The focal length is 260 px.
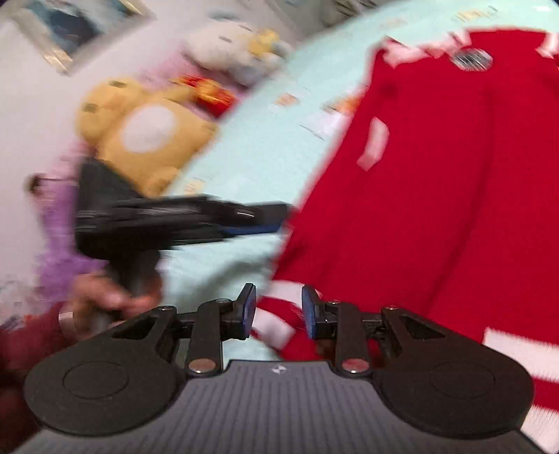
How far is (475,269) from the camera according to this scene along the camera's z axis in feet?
0.414

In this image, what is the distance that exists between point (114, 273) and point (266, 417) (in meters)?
0.198

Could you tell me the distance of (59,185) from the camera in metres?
0.869

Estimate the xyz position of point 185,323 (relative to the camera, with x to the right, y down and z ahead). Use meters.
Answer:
(-0.035, 0.035, 0.086)

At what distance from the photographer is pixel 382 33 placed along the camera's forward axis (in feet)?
1.951

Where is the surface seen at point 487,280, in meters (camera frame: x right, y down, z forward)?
(0.123, 0.031, 0.116)

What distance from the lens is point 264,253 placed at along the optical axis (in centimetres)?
29.5

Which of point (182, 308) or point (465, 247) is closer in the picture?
point (465, 247)

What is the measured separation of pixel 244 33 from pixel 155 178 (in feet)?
3.442

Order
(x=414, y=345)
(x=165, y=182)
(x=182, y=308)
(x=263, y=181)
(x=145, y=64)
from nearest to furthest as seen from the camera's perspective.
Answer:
1. (x=414, y=345)
2. (x=182, y=308)
3. (x=263, y=181)
4. (x=165, y=182)
5. (x=145, y=64)

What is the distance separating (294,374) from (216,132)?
1.093 metres

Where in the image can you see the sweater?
(437,210)

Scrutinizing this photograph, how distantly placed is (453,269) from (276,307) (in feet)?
0.460

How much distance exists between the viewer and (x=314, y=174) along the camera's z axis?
0.326 meters

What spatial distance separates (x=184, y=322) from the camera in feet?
0.285

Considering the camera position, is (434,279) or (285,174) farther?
(285,174)

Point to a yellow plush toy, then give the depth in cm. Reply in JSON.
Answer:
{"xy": [140, 136], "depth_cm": 86.6}

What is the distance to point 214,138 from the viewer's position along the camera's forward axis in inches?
39.45

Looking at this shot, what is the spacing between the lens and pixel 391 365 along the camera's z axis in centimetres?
5.6

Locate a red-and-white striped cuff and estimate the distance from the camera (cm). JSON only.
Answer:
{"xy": [276, 325], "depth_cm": 20.0}
